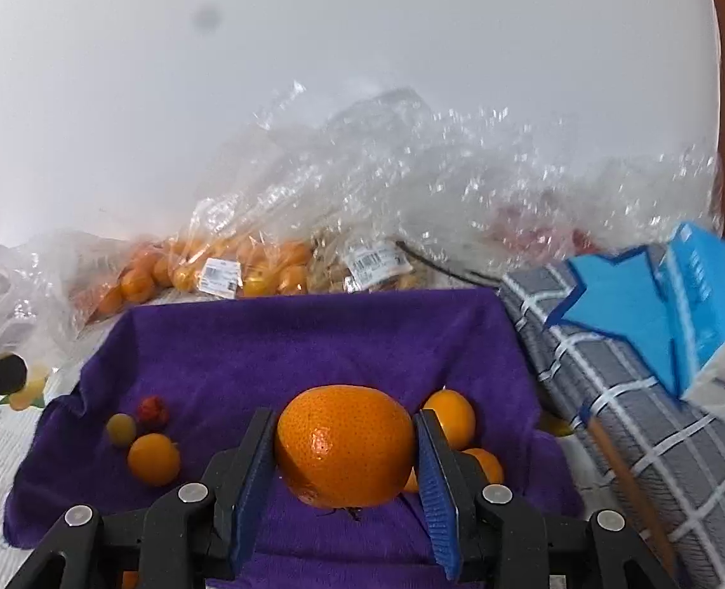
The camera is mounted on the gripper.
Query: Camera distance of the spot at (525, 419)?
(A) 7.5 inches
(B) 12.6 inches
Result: A
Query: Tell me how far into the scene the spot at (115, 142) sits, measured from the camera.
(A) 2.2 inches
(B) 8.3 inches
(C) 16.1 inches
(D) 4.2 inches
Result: C
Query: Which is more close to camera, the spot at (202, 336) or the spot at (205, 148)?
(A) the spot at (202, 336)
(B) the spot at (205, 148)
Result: A
